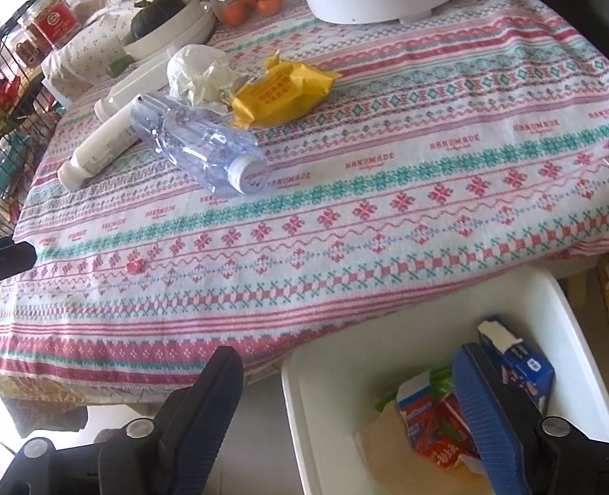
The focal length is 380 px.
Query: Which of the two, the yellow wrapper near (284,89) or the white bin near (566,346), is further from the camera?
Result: The yellow wrapper.
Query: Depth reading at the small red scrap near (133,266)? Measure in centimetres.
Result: 35.4 centimeters.
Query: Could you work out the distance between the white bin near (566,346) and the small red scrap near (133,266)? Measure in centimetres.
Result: 38.5 centimeters.
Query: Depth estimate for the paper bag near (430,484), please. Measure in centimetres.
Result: 36.2 centimeters.
